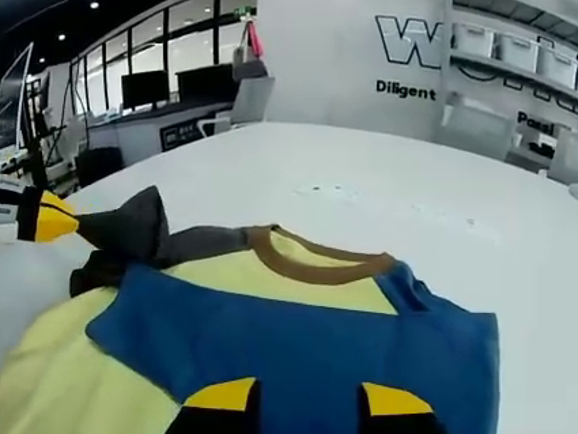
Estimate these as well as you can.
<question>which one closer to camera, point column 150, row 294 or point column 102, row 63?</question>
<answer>point column 150, row 294</answer>
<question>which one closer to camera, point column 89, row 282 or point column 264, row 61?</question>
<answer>point column 89, row 282</answer>
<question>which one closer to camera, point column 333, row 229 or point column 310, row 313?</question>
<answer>point column 310, row 313</answer>
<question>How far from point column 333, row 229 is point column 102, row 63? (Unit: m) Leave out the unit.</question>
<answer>6.150</answer>
